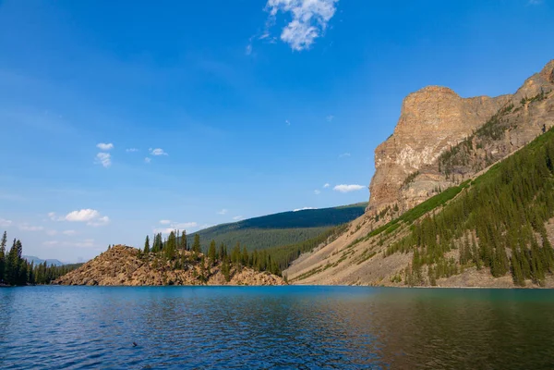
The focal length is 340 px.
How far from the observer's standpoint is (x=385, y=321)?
5066cm

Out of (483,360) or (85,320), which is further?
(85,320)

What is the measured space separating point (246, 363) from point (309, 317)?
30501mm

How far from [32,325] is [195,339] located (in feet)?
90.0

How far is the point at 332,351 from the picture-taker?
33062 millimetres

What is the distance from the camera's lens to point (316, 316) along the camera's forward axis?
58688 mm

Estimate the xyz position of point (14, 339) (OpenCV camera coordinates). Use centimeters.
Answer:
(-2994, 1763, 3831)

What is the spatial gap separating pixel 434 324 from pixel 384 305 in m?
27.9

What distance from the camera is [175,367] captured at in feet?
90.6

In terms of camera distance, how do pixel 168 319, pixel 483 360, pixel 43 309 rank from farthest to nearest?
pixel 43 309 > pixel 168 319 > pixel 483 360

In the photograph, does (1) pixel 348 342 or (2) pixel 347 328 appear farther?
(2) pixel 347 328

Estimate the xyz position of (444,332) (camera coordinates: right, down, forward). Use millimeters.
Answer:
(20191, 17744, 40500)

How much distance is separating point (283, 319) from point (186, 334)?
18535 millimetres

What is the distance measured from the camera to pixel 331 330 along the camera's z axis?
44.3 metres

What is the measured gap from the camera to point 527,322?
148 ft

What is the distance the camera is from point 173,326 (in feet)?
156

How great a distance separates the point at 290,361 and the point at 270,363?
1859 millimetres

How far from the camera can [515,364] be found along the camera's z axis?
2617 centimetres

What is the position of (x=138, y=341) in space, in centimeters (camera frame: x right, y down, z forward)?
(-1557, 1765, 3791)

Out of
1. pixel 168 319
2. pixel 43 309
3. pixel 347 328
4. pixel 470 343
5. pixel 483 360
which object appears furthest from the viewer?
pixel 43 309

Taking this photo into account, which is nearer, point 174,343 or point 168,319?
point 174,343

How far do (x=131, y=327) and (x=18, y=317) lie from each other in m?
23.9

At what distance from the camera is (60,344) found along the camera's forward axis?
36.3 meters
